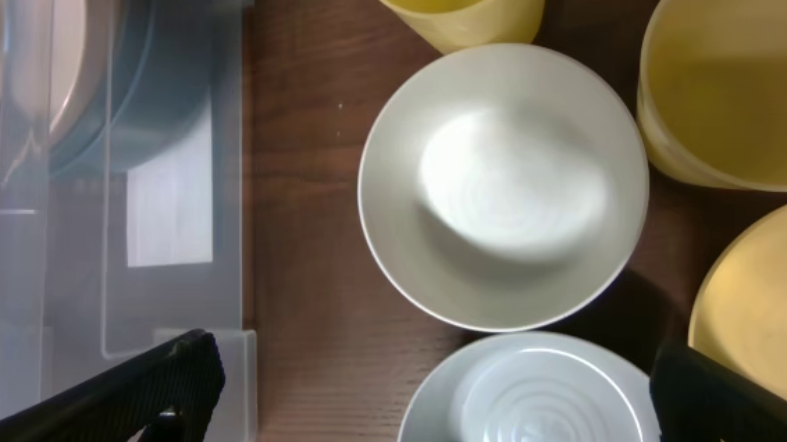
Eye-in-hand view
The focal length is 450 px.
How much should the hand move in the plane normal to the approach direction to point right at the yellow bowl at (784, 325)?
Right by 15 cm / down by 5 cm
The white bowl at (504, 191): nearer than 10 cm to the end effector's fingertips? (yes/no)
No
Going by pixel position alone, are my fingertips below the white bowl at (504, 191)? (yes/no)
Yes
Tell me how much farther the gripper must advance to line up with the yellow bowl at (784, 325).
8 cm
